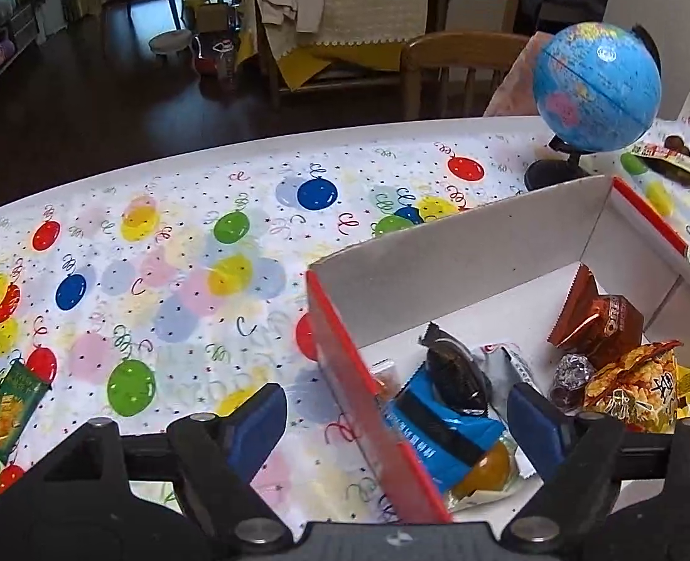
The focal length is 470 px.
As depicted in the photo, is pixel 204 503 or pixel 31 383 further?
pixel 31 383

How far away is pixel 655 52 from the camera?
1.204ft

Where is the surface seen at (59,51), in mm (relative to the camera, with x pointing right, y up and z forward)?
(-2378, 1822, 2968)

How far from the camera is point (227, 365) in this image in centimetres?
36.0

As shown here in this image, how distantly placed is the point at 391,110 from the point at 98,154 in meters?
1.361

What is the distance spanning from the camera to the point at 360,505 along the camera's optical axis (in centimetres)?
28.8

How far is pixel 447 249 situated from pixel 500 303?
0.329 feet

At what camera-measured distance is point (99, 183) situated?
52.3 cm

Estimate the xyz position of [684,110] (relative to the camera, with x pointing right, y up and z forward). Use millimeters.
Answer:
(543, 281, 580)

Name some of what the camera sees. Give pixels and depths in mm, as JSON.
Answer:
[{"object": "blue packet", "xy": [440, 426], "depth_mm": 270}, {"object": "brown packet", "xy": [596, 320], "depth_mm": 316}, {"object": "yellow-orange packet", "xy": [641, 381], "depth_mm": 261}, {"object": "globe", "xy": [596, 87], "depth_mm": 356}, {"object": "orange jelly cup", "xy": [488, 466], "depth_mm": 269}, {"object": "green packet", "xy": [10, 410], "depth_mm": 313}]

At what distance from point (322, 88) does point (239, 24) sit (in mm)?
890

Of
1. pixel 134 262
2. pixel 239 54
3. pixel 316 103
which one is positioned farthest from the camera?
pixel 316 103

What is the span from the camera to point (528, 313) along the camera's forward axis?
38.8cm

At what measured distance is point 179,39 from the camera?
240.5 cm

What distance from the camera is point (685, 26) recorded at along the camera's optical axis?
71.9 centimetres

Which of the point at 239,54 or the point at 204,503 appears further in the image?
the point at 239,54

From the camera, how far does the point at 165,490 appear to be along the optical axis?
290mm

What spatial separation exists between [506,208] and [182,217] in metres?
0.327
